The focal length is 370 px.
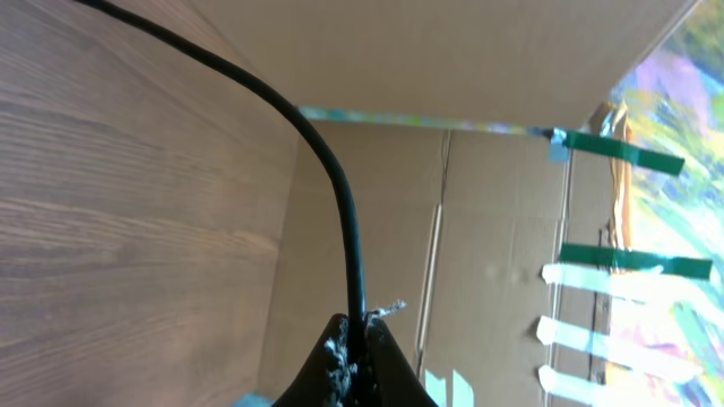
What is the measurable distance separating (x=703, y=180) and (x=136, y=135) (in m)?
1.213

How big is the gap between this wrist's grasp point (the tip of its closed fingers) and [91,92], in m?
0.557

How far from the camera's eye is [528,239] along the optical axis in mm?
942

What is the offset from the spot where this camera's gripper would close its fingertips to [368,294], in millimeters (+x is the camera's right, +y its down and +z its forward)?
(15, 213, 912)

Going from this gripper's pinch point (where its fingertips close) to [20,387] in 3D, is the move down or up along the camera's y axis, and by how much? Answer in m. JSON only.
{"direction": "down", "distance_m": 0.188}

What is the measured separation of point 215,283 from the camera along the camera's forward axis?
2.604ft

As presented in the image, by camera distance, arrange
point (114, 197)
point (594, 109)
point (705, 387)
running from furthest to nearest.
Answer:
point (705, 387), point (594, 109), point (114, 197)

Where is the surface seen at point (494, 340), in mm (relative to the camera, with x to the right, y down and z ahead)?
(334, 347, 927)

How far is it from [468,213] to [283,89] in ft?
1.908

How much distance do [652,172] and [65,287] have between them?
120.3 centimetres

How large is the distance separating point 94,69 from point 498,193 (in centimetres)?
87.7

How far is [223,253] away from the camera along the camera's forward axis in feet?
2.652

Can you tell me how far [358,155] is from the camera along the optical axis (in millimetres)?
1062

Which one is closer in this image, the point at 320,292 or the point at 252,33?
the point at 252,33

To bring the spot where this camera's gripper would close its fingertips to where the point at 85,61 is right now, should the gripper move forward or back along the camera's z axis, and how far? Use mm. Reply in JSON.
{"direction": "forward", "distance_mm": 373}

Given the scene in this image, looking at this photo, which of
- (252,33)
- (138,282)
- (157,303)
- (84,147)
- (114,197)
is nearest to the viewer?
(84,147)

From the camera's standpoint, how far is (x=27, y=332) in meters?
0.442

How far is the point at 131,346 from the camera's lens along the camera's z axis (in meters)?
0.592

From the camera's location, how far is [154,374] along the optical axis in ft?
2.129

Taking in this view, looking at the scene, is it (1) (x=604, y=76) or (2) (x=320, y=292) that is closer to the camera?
(1) (x=604, y=76)

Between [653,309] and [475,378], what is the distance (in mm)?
452

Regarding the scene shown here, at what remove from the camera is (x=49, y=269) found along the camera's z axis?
0.457 metres

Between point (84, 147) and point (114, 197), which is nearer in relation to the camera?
point (84, 147)

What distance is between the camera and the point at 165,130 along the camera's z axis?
2.002 feet

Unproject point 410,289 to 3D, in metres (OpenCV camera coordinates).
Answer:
(0.125, 0.230, 0.986)

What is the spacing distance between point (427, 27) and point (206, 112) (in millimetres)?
433

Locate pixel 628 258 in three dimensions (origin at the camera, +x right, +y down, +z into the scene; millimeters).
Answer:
(648, 132, 889)
